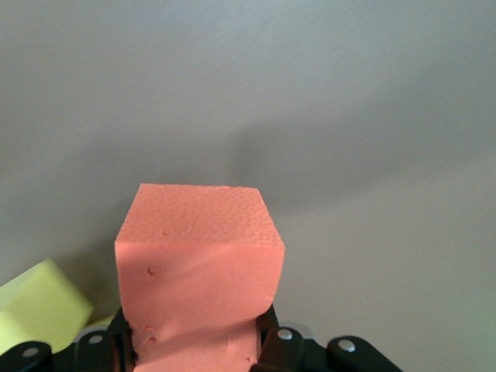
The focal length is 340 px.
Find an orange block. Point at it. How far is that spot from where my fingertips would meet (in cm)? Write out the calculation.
Where the fingertips would meet: at (198, 302), depth ≈ 16.4 cm
Orange block: at (198, 248), depth ≈ 11.6 cm
Ahead = object depth - fingertip depth = 11.6 - 16.4 = -4.8 cm
Right of the fingertips ≈ 0.3 cm
Down from the fingertips ≈ -3.6 cm
Total distance = √(ahead² + right² + down²) = √((-4.8)² + 0.3² + (-3.6)²) = 6.0 cm
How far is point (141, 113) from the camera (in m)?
0.240
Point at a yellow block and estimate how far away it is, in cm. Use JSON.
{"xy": [39, 306], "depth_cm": 23.0}
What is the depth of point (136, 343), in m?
0.130
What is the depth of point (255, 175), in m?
0.256
